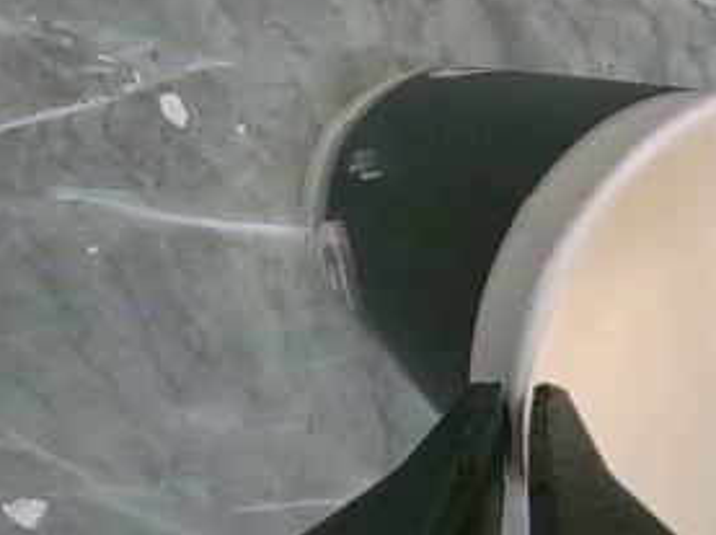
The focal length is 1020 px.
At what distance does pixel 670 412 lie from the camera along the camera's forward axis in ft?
0.570

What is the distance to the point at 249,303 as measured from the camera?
0.262 metres

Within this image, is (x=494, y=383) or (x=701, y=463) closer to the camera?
(x=494, y=383)

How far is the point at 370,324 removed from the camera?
223 mm

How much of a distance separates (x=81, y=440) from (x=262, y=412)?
43mm

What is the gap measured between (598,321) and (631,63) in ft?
0.380

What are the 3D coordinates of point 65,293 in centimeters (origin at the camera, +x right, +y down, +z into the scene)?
(-6.7, 0.6, 25.5)

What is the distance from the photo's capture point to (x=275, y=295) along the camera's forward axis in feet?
0.862

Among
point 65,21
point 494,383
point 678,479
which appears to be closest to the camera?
point 494,383

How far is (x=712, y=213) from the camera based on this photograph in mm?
167

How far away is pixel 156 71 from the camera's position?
0.243 m

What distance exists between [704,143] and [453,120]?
0.053 m

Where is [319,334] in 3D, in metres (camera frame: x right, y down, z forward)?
(-0.009, 0.017, 0.268)

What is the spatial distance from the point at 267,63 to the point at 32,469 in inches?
4.51

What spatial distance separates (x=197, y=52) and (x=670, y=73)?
0.394 ft

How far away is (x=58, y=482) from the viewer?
0.268 m

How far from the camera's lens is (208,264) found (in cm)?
25.8

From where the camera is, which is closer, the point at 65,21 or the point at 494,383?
the point at 494,383

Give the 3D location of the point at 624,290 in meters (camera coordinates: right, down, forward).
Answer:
(0.045, 0.004, 0.170)

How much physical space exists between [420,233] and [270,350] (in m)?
0.092

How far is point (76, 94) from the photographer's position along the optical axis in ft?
0.793

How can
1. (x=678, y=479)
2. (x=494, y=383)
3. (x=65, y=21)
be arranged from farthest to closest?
(x=65, y=21) > (x=678, y=479) > (x=494, y=383)
